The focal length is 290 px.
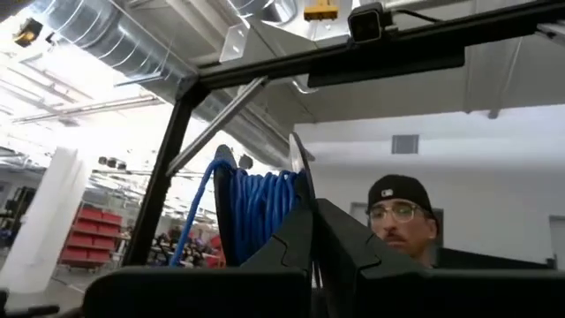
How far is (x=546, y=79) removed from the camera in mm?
2606

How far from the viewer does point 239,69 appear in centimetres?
59.7

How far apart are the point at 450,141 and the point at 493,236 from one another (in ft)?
3.514

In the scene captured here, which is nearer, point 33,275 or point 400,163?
point 400,163

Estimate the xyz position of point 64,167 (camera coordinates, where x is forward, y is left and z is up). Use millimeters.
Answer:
(4376, 3405, -93)

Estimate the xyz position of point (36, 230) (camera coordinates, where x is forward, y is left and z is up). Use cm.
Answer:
(403.7, 353.3, -98.1)

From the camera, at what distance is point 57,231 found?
13.817 ft

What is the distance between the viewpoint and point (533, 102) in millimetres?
2891

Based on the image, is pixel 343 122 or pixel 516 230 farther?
pixel 343 122

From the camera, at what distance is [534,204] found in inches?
106.58

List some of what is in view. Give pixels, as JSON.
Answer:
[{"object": "blue wire", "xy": [257, 208]}]

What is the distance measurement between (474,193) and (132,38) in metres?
3.581

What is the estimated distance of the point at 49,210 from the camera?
4.153 m

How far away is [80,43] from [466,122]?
3846 mm

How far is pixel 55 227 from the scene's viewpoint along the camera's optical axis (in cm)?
418.7

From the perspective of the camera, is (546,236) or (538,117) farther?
(538,117)

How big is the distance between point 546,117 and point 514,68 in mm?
774

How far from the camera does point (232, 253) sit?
0.386 feet
